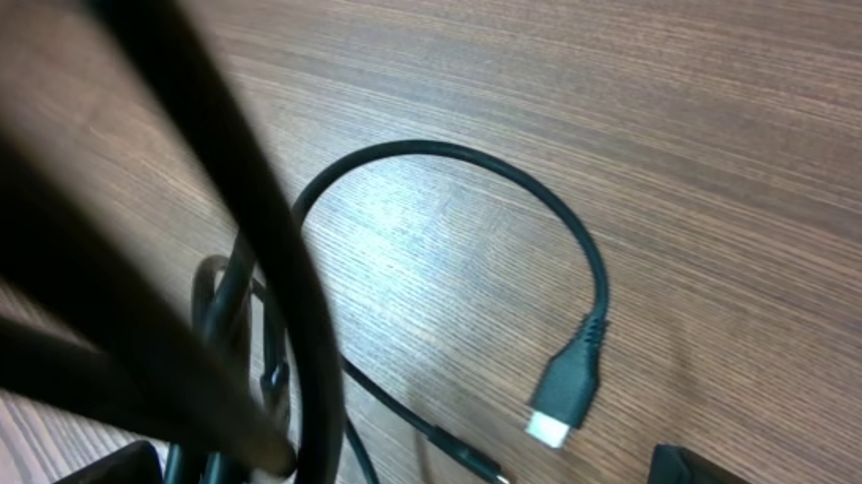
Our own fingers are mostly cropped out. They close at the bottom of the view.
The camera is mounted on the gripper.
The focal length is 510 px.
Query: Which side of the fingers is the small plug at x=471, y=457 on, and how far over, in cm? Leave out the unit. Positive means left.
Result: -3.0
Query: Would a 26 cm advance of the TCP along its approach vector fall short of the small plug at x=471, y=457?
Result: no
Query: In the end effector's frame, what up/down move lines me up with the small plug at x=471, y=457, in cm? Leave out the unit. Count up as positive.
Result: -12.1
